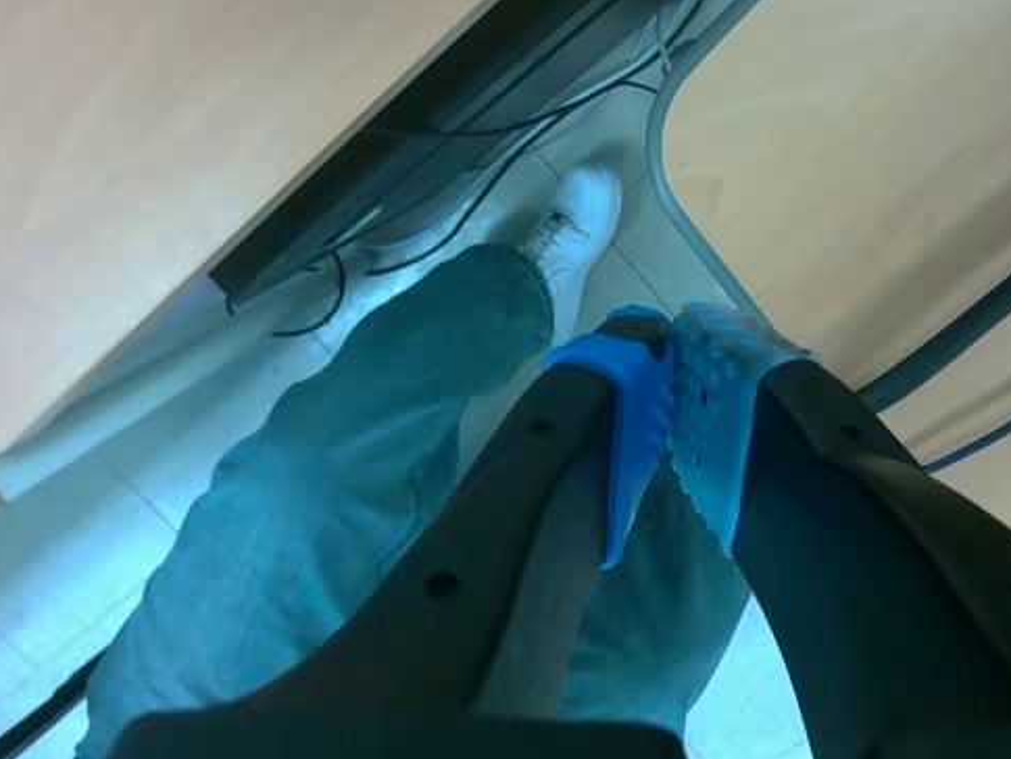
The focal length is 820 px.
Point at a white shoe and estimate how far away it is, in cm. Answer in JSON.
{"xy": [574, 232], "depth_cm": 109.2}
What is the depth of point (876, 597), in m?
0.079
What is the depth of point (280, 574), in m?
0.715
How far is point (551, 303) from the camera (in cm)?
108.4
